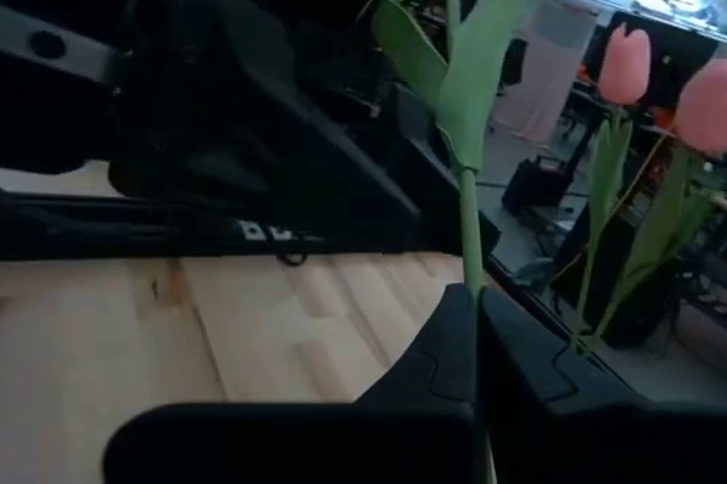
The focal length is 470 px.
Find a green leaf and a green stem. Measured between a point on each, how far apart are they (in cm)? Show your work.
Green leaf: at (483, 33), depth ≈ 14.6 cm
Green stem: at (467, 208), depth ≈ 12.4 cm
Difference in the image plane ≈ 5.7 cm
Depth difference = 14.6 − 12.4 = 2.2 cm
Distance = √(difference in the image plane² + depth difference²) = √(5.7² + 2.2²) = 6.1 cm
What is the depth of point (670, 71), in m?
2.393
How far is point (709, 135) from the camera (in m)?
0.221
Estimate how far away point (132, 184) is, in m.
0.121
